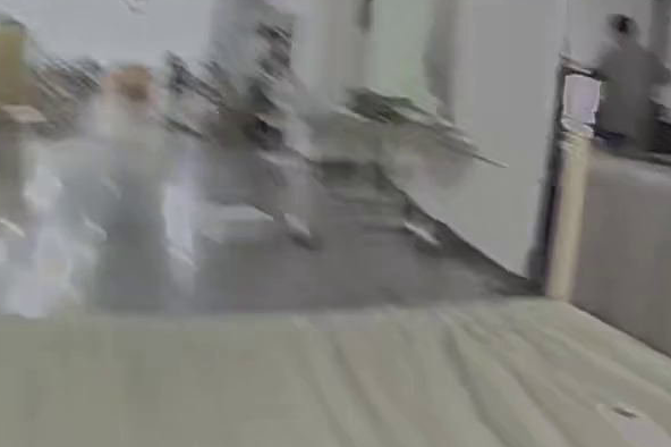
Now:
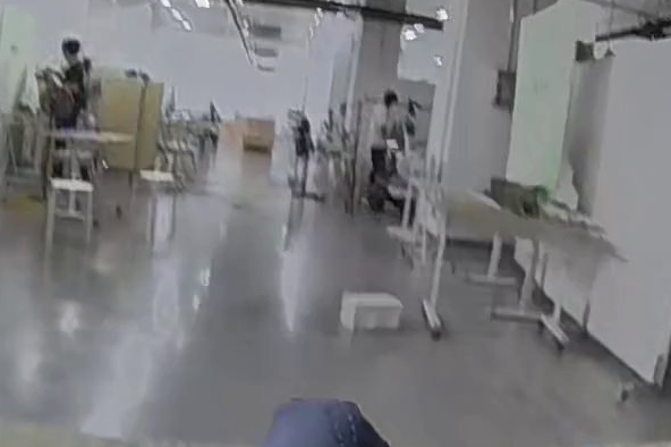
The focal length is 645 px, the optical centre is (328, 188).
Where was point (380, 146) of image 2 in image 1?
[256, 80]
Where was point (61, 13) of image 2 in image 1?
out of view
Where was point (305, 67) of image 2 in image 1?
[179, 8]
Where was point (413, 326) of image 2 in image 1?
[282, 238]
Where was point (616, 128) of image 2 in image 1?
[474, 34]
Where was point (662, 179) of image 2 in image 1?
[518, 77]
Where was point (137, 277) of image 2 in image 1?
[6, 212]
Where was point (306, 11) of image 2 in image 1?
out of view
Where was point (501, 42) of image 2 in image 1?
out of view
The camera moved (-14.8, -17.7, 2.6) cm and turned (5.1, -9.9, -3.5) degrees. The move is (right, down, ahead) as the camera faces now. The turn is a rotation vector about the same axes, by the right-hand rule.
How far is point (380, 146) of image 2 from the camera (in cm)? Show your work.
Same point in image 1: (256, 80)
Lens distortion: small
With the camera's turn undone = (256, 80) rotated by (-5.1, 9.9, 3.5) degrees = (373, 138)
Disparity in y = 138 - 146 = -8 px, too small to triangulate
Estimated depth ≈ 779.4 cm
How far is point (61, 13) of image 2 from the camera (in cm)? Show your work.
Same point in image 1: out of view, so can't triangulate
Estimated depth ≈ 760.6 cm
